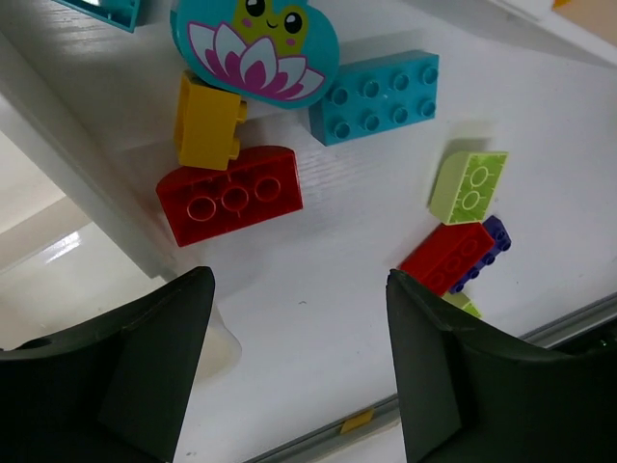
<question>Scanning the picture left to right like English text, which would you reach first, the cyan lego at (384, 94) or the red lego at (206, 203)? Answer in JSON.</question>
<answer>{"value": "the red lego"}</answer>
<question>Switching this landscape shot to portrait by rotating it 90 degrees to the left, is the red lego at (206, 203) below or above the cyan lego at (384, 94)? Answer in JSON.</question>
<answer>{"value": "below"}</answer>
